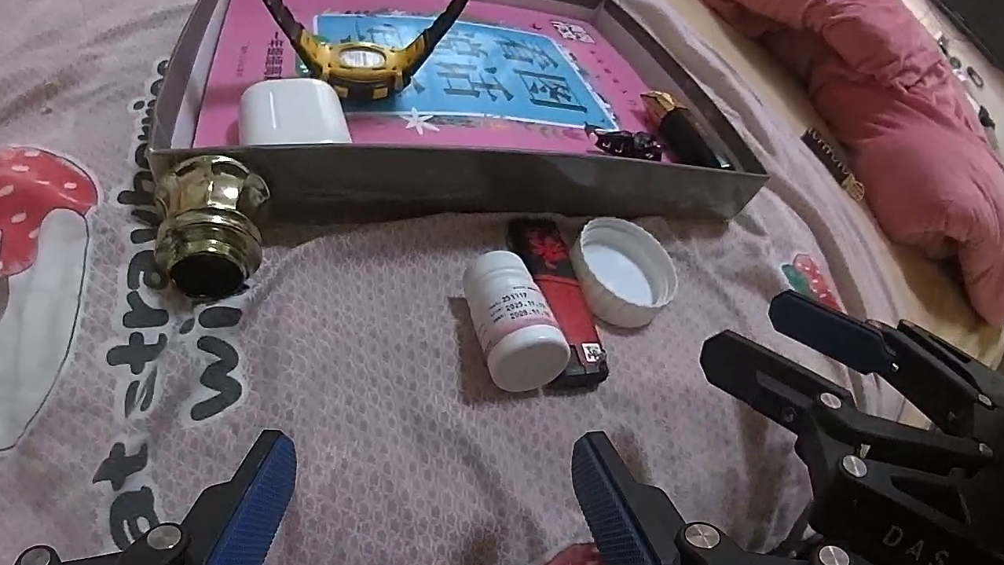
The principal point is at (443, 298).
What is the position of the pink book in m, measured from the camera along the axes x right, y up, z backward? (0.041, 0.126, -0.251)
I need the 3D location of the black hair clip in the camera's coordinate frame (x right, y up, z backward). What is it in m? (0.099, 0.087, -0.228)
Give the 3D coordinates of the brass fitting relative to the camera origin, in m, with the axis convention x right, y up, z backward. (-0.071, 0.025, -0.137)
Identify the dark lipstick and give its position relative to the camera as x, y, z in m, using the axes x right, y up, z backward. (0.144, 0.108, -0.245)
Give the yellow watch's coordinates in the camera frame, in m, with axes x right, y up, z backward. (-0.035, 0.117, -0.208)
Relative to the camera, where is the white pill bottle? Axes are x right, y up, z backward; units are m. (0.025, -0.003, -0.153)
